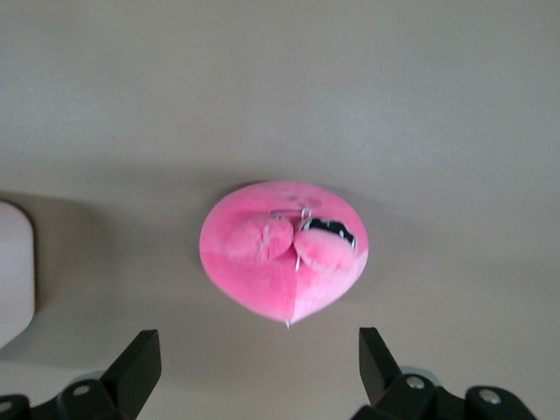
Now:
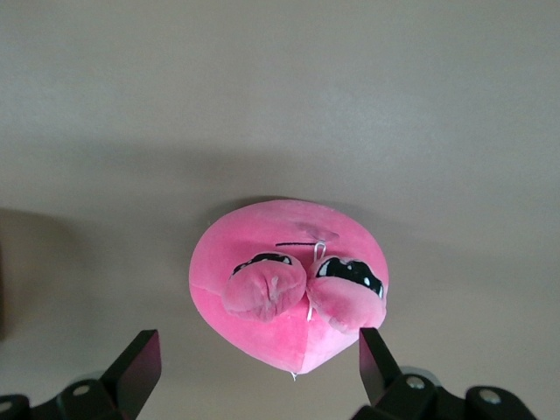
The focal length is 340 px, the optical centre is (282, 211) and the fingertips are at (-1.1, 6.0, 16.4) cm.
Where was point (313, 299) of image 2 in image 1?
[298, 247]
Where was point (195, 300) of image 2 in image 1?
[204, 263]
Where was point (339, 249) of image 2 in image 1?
[323, 215]
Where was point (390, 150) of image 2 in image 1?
[370, 139]
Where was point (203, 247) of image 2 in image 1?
[211, 218]
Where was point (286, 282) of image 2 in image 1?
[276, 230]
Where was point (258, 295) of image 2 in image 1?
[254, 240]
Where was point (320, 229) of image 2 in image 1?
[307, 199]
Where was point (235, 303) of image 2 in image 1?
[237, 248]
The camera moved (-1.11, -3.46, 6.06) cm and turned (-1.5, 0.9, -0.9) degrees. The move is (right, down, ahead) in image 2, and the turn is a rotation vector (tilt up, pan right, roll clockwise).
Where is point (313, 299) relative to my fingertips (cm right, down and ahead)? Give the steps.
In image 1: (298, 247)
Lens distortion: small
Without the rotation = (298, 247) rotated by (1.5, -0.9, 0.9) degrees = (292, 238)
Shift in y = 238 - 299 = -61 px
Pixels from centre = 238 - 211 = 27 px
Depth = (focal length * move down - pixels from centre * move ahead) / shift = (340 * (-3.46) - 27 * 6.06) / (-61) = (-1176.4 - 163.62) / (-61) = -1340.02 / (-61) = 22.0 cm
Right of the camera = (x - centre x) * depth / focal length = (313 - 282) * 22.0 / 340 = 2.0 cm
Down from the camera = (y - centre y) * depth / focal length = (299 - 211) * 22.0 / 340 = 5.7 cm
From the fingertips = (right, down, depth) - fingertips = (2.0, 5.7, 22.0) - (-1.1, 6.0, 16.4) = (3.1, -0.3, 5.6) cm
Between the fingers? no
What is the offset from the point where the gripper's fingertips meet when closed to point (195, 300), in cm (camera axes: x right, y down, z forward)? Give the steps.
In image 1: (204, 263)
Lens distortion: small
Without the rotation = (204, 263) rotated by (1.5, -0.9, 0.9) degrees = (198, 253)
Shift in y = 253 - 300 = -47 px
Pixels from centre = 253 - 211 = 42 px
Depth = (focal length * move down - pixels from centre * move ahead) / shift = (340 * (-3.46) - 42 * 6.06) / (-47) = (-1176.4 - 254.52) / (-47) = -1430.92 / (-47) = 30.4 cm
Right of the camera = (x - centre x) * depth / focal length = (195 - 282) * 30.4 / 340 = -7.8 cm
Down from the camera = (y - centre y) * depth / focal length = (300 - 211) * 30.4 / 340 = 8.0 cm
From the fingertips = (right, down, depth) - fingertips = (-7.8, 8.0, 30.4) - (-1.1, 6.0, 16.4) = (-6.7, 2.0, 14.0) cm
Between the fingers? no
